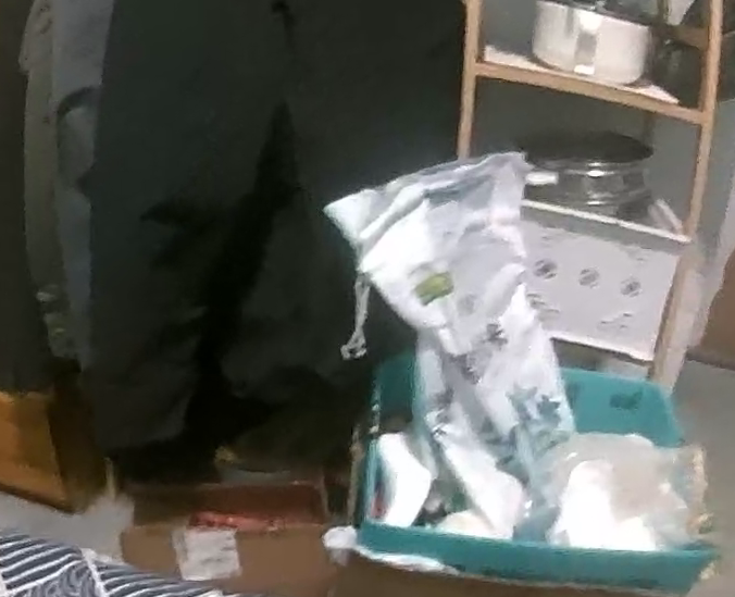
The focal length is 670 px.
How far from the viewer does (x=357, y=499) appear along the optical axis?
0.61m

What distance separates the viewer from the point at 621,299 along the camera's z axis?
76.2cm

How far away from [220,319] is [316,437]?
0.985 feet

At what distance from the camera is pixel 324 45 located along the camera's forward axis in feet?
1.94

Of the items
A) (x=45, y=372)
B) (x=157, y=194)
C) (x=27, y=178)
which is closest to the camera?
(x=157, y=194)

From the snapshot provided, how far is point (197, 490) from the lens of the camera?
85.2 cm

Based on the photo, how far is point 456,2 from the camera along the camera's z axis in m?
0.86

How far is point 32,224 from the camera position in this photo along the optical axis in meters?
0.61

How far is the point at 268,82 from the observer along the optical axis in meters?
0.58

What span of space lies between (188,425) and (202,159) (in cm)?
49.4

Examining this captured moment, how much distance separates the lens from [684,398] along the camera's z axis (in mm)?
1447

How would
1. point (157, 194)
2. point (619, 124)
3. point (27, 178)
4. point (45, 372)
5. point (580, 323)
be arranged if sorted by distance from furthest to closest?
point (619, 124) > point (580, 323) > point (45, 372) > point (27, 178) > point (157, 194)

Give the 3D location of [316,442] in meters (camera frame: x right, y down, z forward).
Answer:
(-0.070, 0.200, 0.923)

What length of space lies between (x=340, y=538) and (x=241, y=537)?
23.2cm

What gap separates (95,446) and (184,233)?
0.53m

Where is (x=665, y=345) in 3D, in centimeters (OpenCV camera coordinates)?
(37.3, 4.1, 77.6)

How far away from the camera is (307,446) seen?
3.014ft

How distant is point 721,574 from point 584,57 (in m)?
0.85

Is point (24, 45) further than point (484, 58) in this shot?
No

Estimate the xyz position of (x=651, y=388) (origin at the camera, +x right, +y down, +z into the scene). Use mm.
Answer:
(342, 91, 747)

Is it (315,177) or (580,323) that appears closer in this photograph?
(315,177)

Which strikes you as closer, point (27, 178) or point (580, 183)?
point (27, 178)

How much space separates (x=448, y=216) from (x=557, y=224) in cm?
19.0
